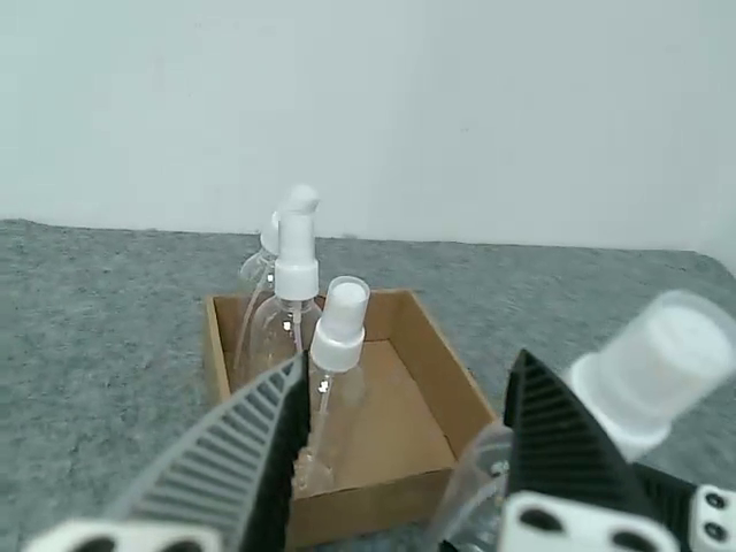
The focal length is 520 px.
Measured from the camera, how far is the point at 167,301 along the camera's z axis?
0.445 metres

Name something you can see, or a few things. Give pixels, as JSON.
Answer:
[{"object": "white cap", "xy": [661, 368]}]

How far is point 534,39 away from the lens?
1.650ft

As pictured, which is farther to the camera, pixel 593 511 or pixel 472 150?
pixel 472 150

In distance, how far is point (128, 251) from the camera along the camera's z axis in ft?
1.567

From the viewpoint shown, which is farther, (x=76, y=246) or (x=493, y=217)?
(x=493, y=217)

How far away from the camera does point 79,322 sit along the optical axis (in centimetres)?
40.8

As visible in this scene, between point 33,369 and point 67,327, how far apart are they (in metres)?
0.043

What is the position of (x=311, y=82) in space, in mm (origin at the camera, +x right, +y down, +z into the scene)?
(-42, -177, 483)

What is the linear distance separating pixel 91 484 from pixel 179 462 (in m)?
0.287

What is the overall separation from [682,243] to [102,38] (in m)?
0.763

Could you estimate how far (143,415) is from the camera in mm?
364

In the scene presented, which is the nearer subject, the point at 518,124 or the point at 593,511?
the point at 593,511

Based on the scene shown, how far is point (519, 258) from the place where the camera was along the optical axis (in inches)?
24.30

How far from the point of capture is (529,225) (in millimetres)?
662

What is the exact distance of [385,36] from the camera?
18.38 inches

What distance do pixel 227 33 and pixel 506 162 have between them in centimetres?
32.7

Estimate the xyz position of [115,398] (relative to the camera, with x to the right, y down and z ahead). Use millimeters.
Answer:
(-169, 87, 367)
